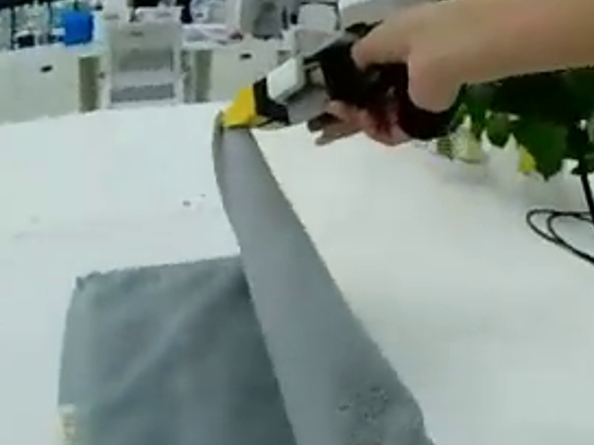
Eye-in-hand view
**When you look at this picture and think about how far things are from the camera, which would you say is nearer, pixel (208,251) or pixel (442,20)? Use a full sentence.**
Comparing pixel (208,251) and pixel (442,20), the smaller distance from the camera belongs to pixel (442,20).

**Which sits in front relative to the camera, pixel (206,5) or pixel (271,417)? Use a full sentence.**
Comparing pixel (206,5) with pixel (271,417), the nearer to the camera is pixel (271,417).

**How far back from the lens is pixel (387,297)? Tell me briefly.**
Judging by eye, pixel (387,297) is 415 mm from the camera.

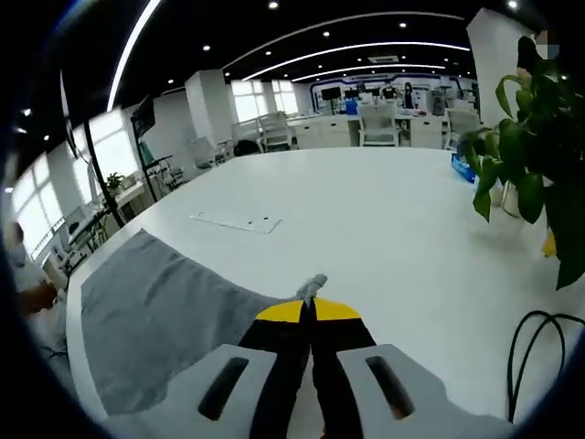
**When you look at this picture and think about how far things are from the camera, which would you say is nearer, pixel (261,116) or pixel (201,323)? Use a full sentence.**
Comparing pixel (261,116) and pixel (201,323), the smaller distance from the camera belongs to pixel (201,323).

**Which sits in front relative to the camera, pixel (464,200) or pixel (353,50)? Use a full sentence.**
Comparing pixel (464,200) with pixel (353,50), the nearer to the camera is pixel (464,200).

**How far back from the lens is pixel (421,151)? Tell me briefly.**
Judging by eye, pixel (421,151) is 609 mm from the camera.

